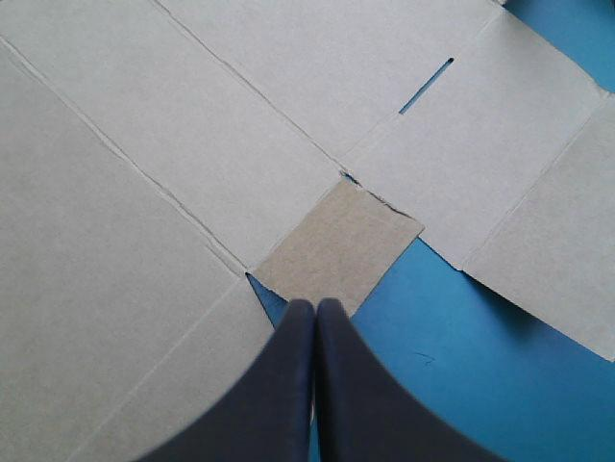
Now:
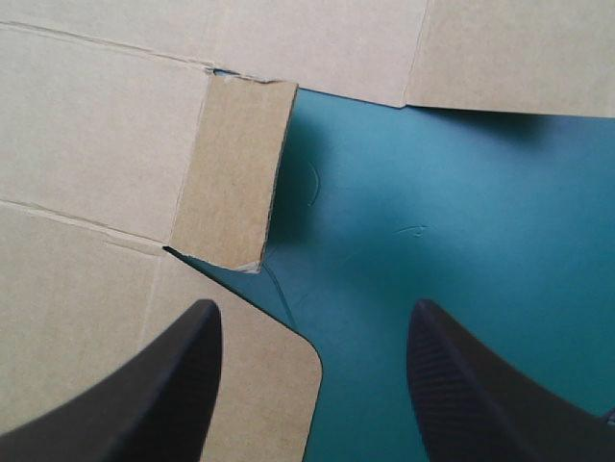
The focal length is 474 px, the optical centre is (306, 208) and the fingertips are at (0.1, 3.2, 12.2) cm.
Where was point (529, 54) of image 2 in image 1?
[560, 286]
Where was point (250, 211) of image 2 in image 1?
[350, 287]
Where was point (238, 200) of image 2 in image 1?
[341, 275]
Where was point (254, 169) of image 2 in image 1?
[364, 261]
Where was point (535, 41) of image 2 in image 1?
[567, 280]
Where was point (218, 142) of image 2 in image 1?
[334, 226]
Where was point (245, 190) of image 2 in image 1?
[350, 271]
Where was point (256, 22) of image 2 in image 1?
[390, 161]
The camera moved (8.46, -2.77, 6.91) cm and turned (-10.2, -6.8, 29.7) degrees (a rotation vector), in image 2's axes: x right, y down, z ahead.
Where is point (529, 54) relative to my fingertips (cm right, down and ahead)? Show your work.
Same point in image 1: (560, 286)
Lens distortion: small
Without the rotation = (560, 286) rotated by (10.2, 6.8, -29.7) degrees = (623, 44)
Parallax in x = 623 − 529 = 94 px
Pixels from centre = 623 − 306 = 317 px
Depth = (focal length × move right − pixels from centre × move ahead) / parallax = (474 × 8.46 − 317 × 6.91) / 94 = (4010.04 − 2190.47) / 94 = 1819.57 / 94 = 19.4 cm
Right of the camera ≈ 9.0 cm
Down from the camera ≈ -6.2 cm
Offset = (right, down, depth) − fingertips = (9.0, -6.2, 19.4) − (0.1, 3.2, 12.2) = (8.9, -9.4, 7.2) cm
If I closed now, would that point be between the fingertips? no
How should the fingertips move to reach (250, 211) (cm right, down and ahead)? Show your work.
Same point in image 1: (350, 287)
Lens distortion: small
Without the rotation = (350, 287) rotated by (10.2, 6.8, -29.7) degrees = (417, 159)
Parallax in x = 417 − 250 = 167 px
Pixels from centre = 417 − 306 = 111 px
Depth = (focal length × move right − pixels from centre × move ahead) / parallax = (474 × 8.46 − 111 × 6.91) / 167 = (4010.04 − 767.01) / 167 = 3243.03 / 167 = 19.4 cm
Right of the camera = (x − centre x) × depth / focal length = (250 − 306) × 19.4 / 474 = -2.3 cm
Down from the camera = (y − centre y) × depth / focal length = (211 − 208) × 19.4 / 474 = 0.1 cm
Offset = (right, down, depth) − fingertips = (-2.3, 0.1, 19.4) − (0.1, 3.2, 12.2) = (-2.4, -3.1, 7.2) cm
If I closed now, would that point be between the fingertips? no
